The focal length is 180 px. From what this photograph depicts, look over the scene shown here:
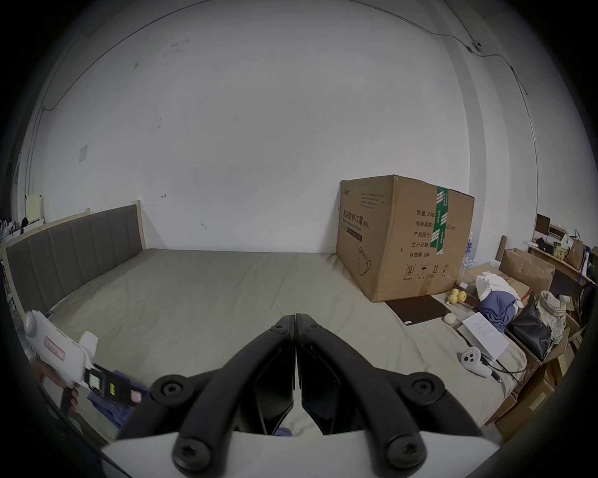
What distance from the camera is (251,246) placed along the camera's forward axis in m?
1.180

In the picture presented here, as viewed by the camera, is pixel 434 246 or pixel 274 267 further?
pixel 274 267

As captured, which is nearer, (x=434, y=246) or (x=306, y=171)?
(x=434, y=246)

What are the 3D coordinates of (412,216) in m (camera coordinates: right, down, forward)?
(0.417, -0.085, 0.566)

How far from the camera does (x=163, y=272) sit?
2.468ft

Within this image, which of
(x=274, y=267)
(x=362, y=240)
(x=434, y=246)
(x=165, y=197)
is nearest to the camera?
(x=434, y=246)

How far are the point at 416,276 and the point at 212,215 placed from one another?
1.221 meters

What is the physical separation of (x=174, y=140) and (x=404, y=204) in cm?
142.9

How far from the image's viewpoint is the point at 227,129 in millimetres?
954

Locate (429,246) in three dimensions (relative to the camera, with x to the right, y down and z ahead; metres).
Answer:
(0.537, 0.028, 0.603)

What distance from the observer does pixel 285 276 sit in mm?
852

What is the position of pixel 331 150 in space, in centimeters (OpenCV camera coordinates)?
(21.3, -58.7, 105.7)

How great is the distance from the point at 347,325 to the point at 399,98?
1.598m

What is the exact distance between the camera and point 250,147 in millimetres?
1007

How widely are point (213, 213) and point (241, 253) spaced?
1.104 ft

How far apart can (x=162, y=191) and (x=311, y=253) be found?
117.9 cm

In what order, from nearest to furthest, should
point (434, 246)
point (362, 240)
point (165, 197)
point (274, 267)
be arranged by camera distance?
1. point (434, 246)
2. point (362, 240)
3. point (274, 267)
4. point (165, 197)

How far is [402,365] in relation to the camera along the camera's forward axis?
13.66 inches

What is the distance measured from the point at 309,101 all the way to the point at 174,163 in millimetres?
1013

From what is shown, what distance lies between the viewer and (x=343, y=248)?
1.075 m

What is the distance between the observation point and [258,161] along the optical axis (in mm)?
1037

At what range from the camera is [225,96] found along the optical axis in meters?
0.878

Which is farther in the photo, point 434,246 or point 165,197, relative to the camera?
point 165,197
